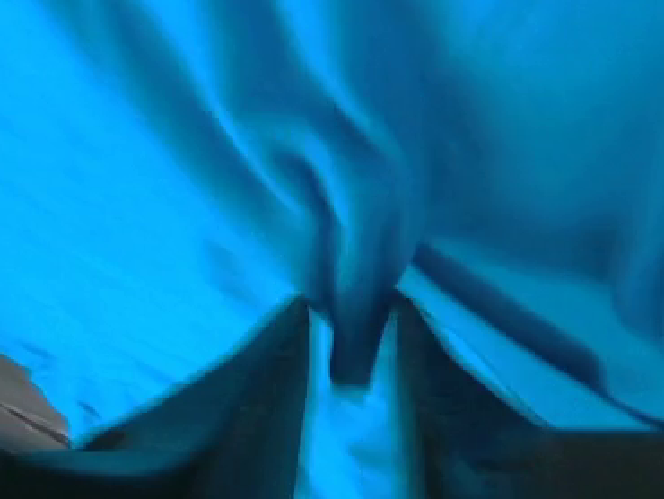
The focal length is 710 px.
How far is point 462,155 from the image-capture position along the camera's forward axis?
5.75 inches

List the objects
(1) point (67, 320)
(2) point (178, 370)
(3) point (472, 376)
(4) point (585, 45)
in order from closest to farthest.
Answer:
(3) point (472, 376) → (4) point (585, 45) → (2) point (178, 370) → (1) point (67, 320)

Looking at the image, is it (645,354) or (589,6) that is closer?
(589,6)

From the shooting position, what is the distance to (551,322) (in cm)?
15.9

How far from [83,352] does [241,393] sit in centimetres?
22.6

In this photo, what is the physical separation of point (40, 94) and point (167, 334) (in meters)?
0.092

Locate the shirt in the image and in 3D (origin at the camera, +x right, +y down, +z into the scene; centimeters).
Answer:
(148,65), at (-4.6, -4.7, 17.9)

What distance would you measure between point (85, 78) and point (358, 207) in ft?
0.289

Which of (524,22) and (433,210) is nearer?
(524,22)

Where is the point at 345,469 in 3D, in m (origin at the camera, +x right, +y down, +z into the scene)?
(0.005, 0.069, 0.225)

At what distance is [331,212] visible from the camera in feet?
0.546

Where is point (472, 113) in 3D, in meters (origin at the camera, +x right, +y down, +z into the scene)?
(0.028, -0.027, 0.139)

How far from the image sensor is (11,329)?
32.5cm

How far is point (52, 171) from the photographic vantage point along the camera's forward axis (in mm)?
229

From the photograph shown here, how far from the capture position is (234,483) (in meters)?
0.081

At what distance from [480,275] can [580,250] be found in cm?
2.5

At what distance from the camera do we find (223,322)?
9.04 inches

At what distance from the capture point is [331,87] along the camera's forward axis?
149mm
